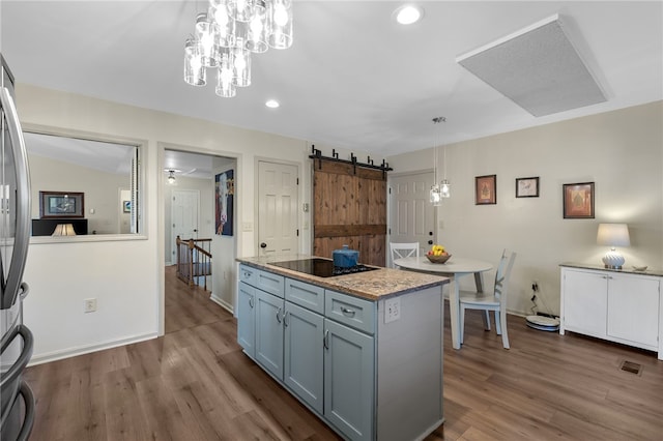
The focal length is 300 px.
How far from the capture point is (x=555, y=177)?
3572 mm

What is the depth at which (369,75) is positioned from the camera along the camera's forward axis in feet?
7.95

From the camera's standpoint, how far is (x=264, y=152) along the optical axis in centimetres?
400

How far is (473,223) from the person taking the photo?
431 centimetres

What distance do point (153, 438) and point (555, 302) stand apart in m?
4.13

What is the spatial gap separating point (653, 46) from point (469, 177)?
239 cm

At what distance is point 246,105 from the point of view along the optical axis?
3.08m

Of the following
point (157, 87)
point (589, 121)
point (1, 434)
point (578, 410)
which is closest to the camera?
point (1, 434)

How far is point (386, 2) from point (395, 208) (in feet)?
13.2

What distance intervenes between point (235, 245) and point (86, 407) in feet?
6.85

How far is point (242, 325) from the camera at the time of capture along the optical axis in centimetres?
276

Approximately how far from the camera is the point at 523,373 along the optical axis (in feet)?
8.00

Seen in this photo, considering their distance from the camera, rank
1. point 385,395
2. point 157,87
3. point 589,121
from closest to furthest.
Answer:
point 385,395
point 157,87
point 589,121

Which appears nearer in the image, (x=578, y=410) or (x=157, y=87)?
(x=578, y=410)

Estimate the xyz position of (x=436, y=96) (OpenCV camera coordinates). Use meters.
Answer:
(1.00, -1.18, 2.85)

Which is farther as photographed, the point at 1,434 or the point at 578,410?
the point at 578,410

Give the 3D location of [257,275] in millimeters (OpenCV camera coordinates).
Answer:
(-610, 457, 2473)

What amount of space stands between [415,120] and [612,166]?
211cm

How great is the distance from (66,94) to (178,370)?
2.65 meters

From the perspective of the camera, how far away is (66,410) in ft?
6.53

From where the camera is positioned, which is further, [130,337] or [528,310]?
[528,310]

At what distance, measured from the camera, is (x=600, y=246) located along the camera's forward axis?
3.27 m

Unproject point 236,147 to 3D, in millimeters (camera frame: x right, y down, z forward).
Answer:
(-1186, -914, 3756)
